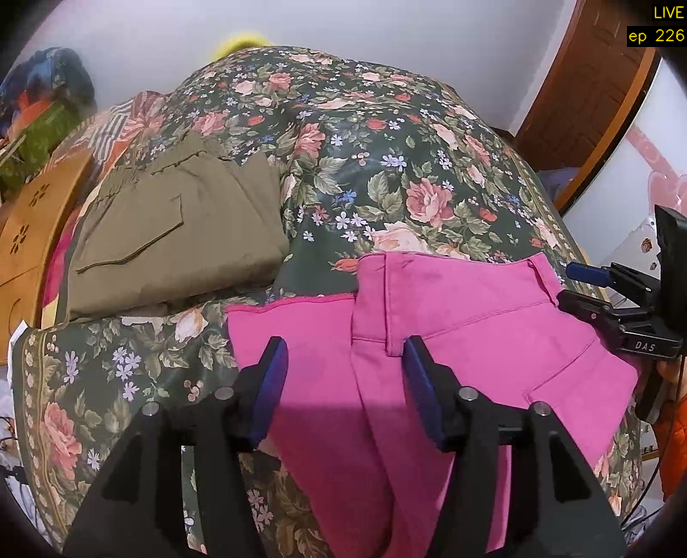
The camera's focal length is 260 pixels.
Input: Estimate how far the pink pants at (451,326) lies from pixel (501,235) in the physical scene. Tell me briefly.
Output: Straight line: 19.5 cm.
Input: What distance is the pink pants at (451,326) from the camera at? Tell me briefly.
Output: About 13.1 cm.
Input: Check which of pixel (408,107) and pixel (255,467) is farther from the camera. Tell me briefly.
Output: Pixel (408,107), I'd say.
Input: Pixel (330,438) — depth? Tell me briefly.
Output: 9.5 cm from the camera.
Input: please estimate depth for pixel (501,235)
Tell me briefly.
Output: About 26.3 cm.
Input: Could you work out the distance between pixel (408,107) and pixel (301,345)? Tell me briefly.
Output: Estimated: 35.1 cm.
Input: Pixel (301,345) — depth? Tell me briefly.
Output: The depth is 12.1 cm.
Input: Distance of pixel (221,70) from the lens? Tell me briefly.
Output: Maybe 38.5 cm.
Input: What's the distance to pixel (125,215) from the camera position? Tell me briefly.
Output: 17.4 cm from the camera.
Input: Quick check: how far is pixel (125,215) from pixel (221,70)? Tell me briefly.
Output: Around 44.1 cm, point to point.
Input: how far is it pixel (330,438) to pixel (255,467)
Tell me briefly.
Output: Just about 6.4 cm.
